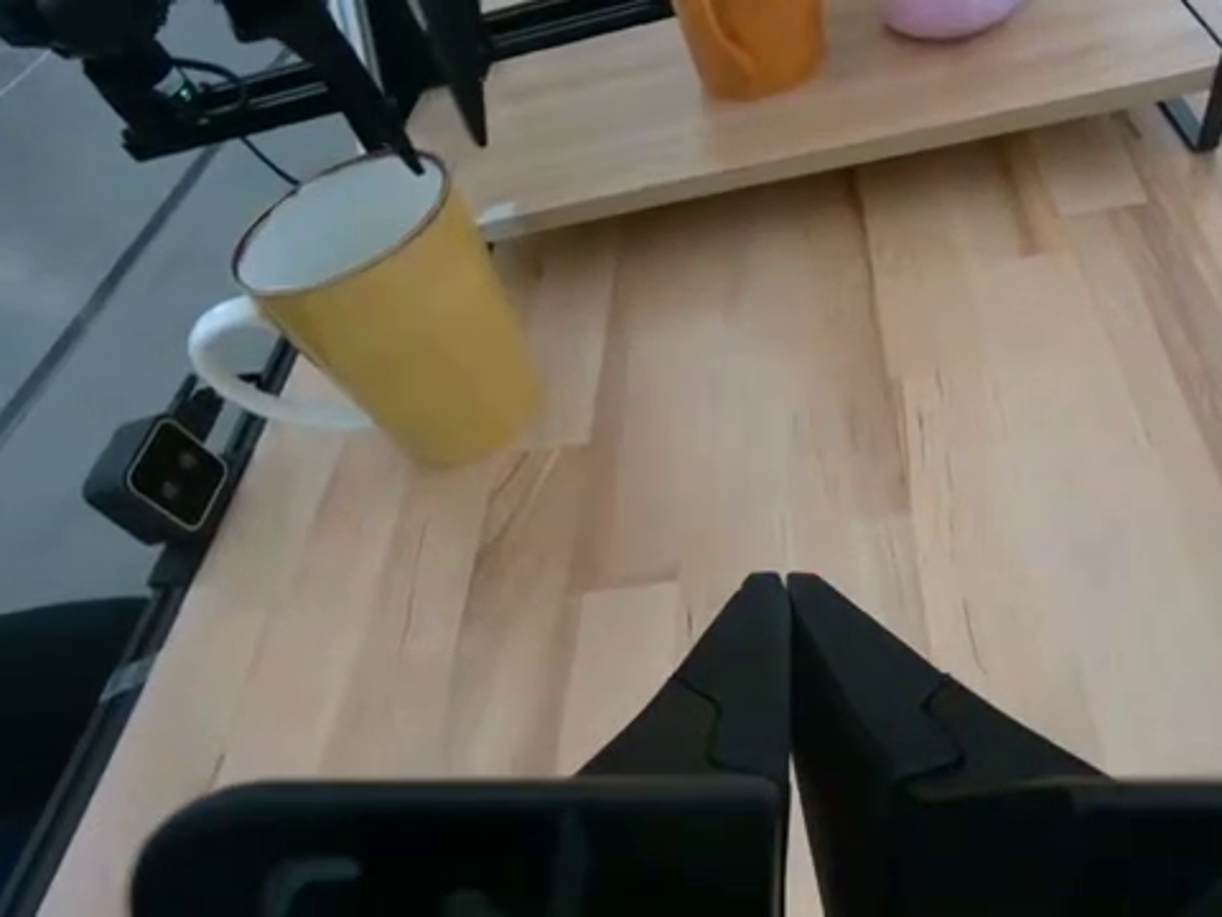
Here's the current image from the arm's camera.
As far as I can tell, the white handle at (232, 317) is 13.2 inches from the camera.
The yellow mug at (362, 271) is roughly 5.1 inches across.
The camera depth at the yellow mug at (362, 271) is 12.1 inches.
